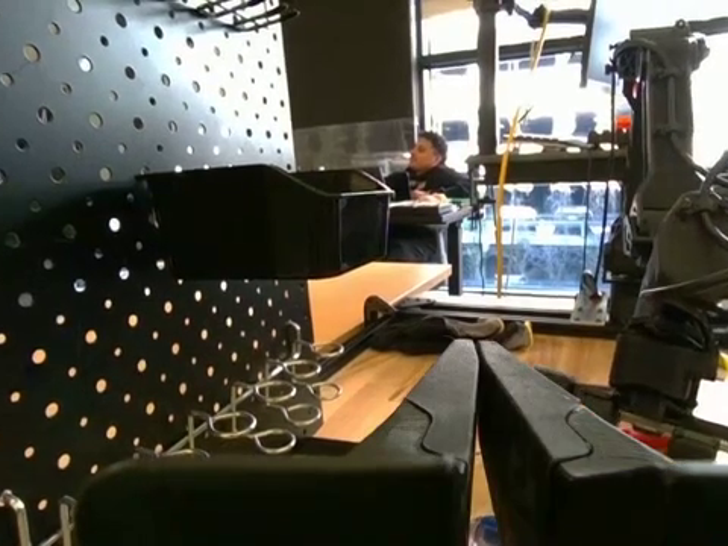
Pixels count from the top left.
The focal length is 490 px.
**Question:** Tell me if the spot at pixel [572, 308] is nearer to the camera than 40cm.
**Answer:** Nope

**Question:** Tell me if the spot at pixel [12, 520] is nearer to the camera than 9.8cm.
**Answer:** Nope

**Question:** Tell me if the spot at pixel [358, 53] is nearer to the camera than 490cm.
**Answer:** Yep

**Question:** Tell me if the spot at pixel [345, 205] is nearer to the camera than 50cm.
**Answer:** Yep

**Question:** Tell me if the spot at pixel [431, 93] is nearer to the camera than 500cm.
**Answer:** Yep

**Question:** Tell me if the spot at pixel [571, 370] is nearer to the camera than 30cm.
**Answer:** Nope

